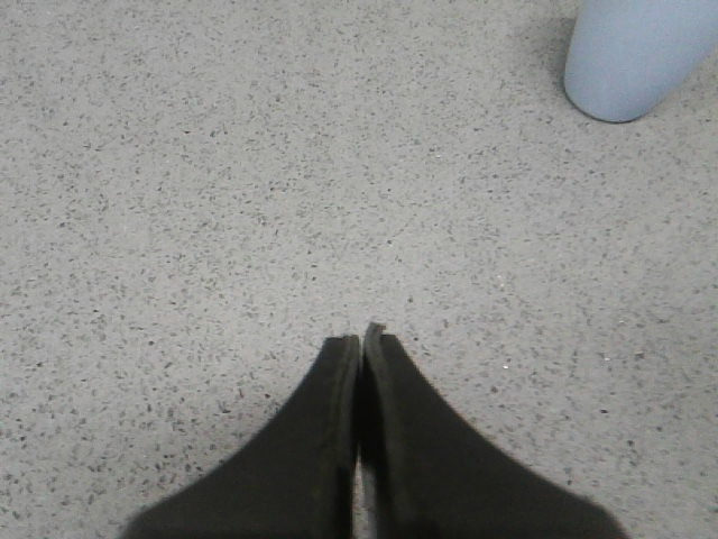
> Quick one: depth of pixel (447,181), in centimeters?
30.1
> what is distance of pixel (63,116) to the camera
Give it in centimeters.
30.4
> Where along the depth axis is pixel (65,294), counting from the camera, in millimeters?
255
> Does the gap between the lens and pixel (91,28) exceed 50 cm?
No.
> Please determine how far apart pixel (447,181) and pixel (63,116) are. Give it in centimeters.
21.3
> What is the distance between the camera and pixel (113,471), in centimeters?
22.0
